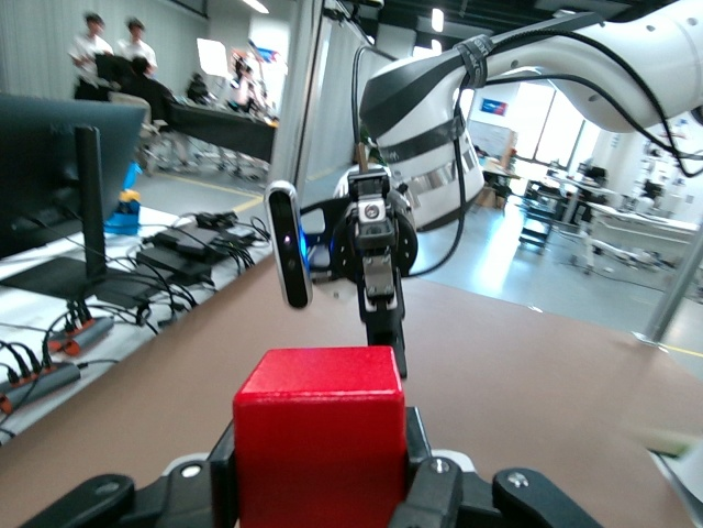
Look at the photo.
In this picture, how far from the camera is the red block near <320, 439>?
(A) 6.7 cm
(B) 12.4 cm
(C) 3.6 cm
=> B
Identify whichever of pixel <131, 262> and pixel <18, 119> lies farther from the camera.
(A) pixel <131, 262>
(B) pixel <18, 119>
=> A
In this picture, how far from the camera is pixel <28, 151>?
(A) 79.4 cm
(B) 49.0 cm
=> A
